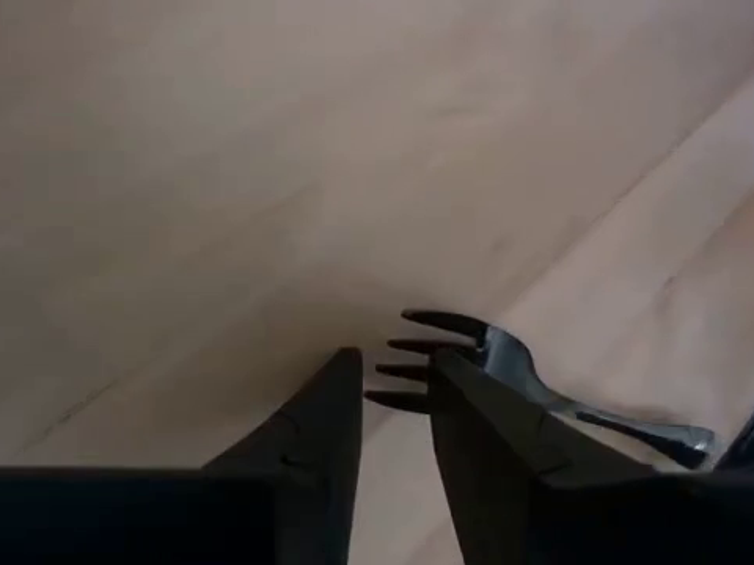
**Question:** What is the distance between the camera and the dark all-metal fork at pixel (508, 364)?
**Answer:** ~5.6in

**Question:** How far left or right should I steer the arm to line up with the dark all-metal fork at pixel (508, 364)?
**Answer:** right: 1.3in

